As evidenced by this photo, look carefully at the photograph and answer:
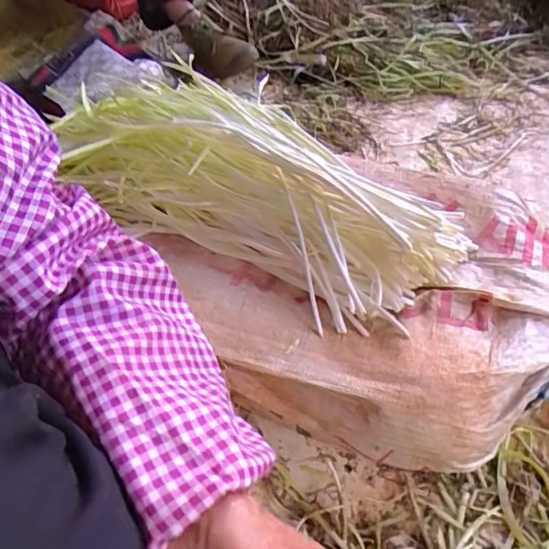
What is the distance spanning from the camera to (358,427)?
1.590 feet

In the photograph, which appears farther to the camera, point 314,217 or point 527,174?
point 527,174

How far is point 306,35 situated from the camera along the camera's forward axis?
110.9 centimetres

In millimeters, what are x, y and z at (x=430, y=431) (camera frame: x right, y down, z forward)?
(138, 139, 454)

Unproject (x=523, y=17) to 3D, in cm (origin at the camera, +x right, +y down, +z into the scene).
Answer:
(58.8, -60.8, 121.1)

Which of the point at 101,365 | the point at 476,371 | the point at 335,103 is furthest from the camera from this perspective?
the point at 335,103

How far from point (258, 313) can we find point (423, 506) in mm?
255

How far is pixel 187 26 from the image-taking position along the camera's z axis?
1.17 m

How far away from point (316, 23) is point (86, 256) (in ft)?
3.09

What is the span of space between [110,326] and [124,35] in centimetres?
115.3

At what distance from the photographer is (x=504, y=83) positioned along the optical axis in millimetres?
1050

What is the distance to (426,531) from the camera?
1.642 ft

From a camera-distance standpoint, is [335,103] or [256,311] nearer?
[256,311]

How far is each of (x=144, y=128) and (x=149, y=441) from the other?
44.7cm

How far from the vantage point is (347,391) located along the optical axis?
45.6 centimetres

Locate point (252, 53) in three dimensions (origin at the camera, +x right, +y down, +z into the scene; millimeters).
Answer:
(-47, -471, 1094)

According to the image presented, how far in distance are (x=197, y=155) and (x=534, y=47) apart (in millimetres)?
890

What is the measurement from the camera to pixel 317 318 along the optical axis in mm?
521

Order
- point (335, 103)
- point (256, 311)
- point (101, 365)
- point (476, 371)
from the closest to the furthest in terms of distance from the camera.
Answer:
point (101, 365) < point (476, 371) < point (256, 311) < point (335, 103)

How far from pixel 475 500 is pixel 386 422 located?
0.15 m

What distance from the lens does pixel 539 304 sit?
1.636ft

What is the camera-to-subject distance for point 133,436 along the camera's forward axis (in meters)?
0.26

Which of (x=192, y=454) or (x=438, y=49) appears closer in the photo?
(x=192, y=454)
